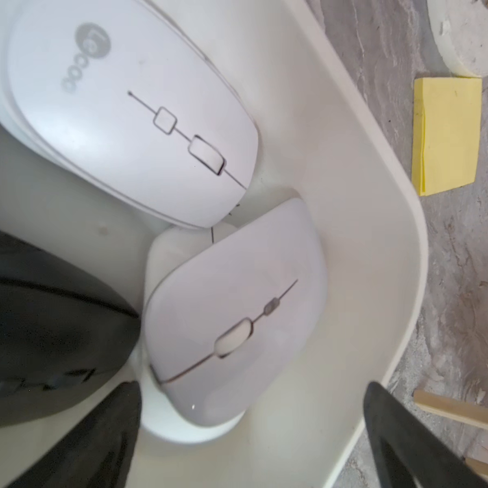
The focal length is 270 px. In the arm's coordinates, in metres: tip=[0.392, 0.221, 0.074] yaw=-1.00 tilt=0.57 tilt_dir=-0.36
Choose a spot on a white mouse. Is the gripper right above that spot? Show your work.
White mouse: at (114, 114)
Where the gripper would land: (247, 387)
Error right in the picture ~ -0.038 m
Error up in the picture ~ 0.089 m
Picture right, in the arm's axes = (cos(yaw), sin(yaw)) = (cos(-1.00), sin(-1.00)) = (0.540, -0.841)
Picture up, in the arm's axes = (-sin(yaw), cos(yaw)) = (0.841, 0.540)
Move = error right * picture right + error up * picture up = -0.038 * (0.540, -0.841) + 0.089 * (0.841, 0.540) = (0.054, 0.080) m
Goal = tip + move = (0.392, 0.221) + (0.054, 0.080) = (0.446, 0.301) m
Length of the move = sqrt(0.054**2 + 0.080**2) = 0.097 m
Lined up (within 0.02 m)? 0.097 >= 0.02, so no
